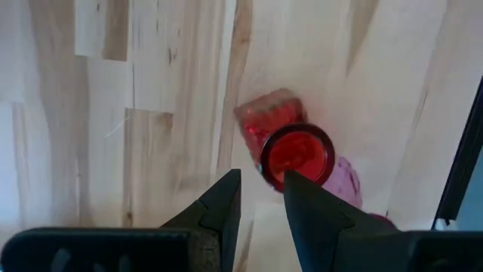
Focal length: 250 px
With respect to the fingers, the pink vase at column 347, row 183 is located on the right.
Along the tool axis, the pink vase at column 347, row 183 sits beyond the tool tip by 0.11m.
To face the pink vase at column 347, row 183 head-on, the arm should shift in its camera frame down.
